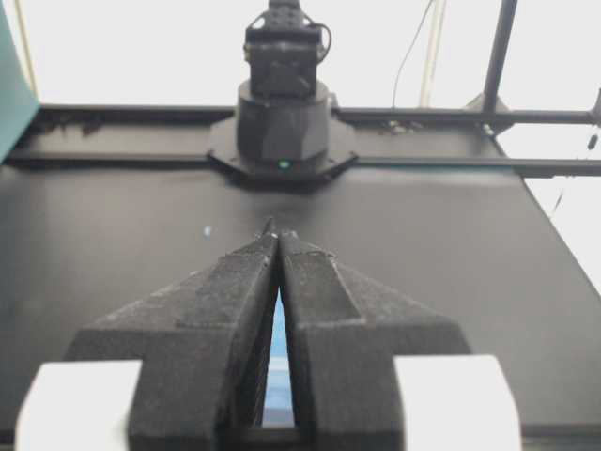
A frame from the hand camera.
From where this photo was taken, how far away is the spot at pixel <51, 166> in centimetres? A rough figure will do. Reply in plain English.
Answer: Close to 70 cm.
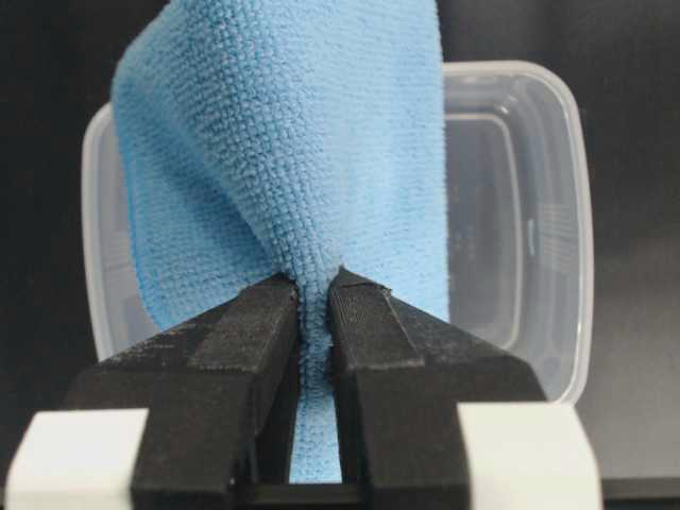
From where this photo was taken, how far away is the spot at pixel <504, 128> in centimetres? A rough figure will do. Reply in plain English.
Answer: Close to 32 cm.
